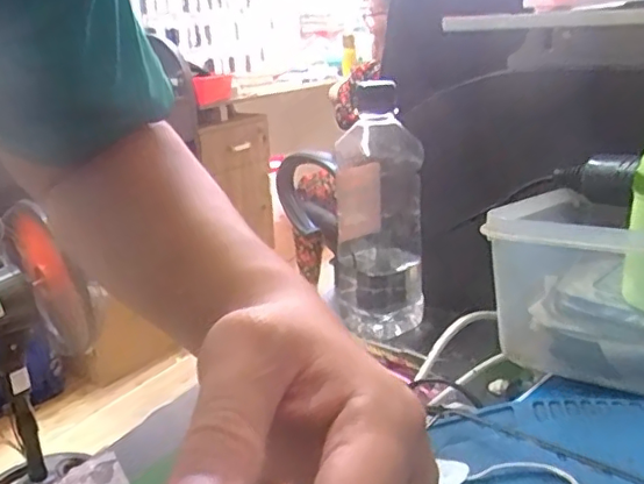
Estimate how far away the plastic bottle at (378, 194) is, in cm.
51.9
